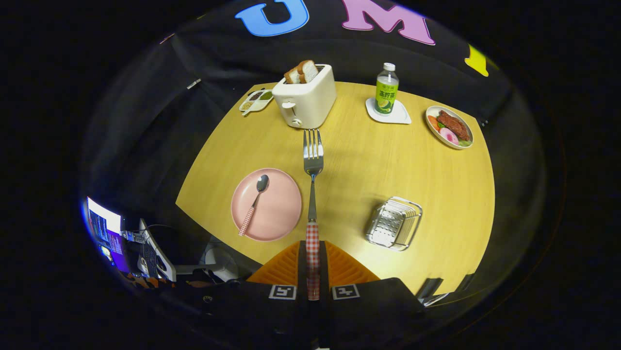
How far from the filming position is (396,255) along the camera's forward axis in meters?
0.283

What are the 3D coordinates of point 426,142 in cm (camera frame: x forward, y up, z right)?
(36.8, 13.1, 33.2)

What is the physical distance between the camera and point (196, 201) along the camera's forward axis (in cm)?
46.7

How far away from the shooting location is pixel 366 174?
37.6 cm

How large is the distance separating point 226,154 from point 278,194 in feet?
0.982

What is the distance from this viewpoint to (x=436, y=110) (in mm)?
378

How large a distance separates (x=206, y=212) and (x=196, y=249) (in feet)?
3.634

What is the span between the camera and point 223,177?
0.477 meters

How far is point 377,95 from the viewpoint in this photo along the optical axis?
0.372m

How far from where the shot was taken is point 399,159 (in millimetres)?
370

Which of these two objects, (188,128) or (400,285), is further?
(188,128)

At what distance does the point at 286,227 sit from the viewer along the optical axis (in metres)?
0.361

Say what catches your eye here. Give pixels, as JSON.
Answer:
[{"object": "wire cutlery holder", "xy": [394, 223]}, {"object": "fork", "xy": [313, 160]}, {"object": "glowing screen", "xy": [104, 228]}]

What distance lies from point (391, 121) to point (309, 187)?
0.336 m

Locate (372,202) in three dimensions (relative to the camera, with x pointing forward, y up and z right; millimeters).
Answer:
(344, -56, 136)

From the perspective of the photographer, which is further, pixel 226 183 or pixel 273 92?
pixel 226 183

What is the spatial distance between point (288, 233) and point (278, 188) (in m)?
0.134

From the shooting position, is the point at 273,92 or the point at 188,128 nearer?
the point at 273,92
